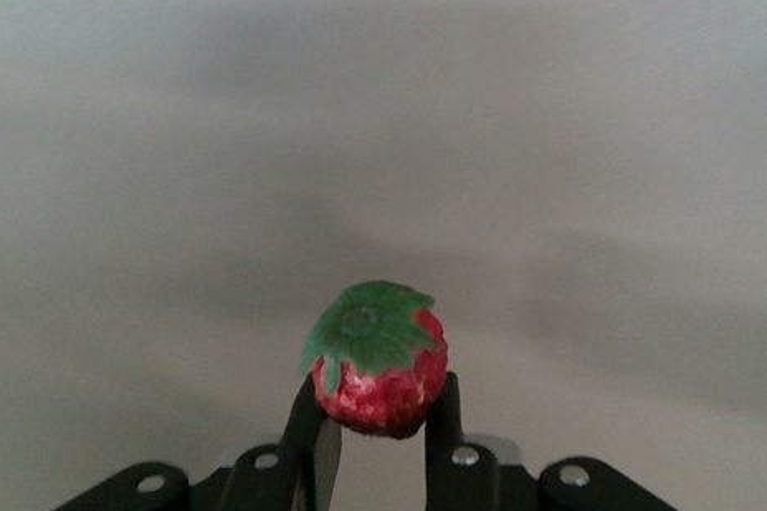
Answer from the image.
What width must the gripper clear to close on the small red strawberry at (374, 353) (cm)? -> 3.1
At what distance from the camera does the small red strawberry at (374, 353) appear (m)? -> 0.138
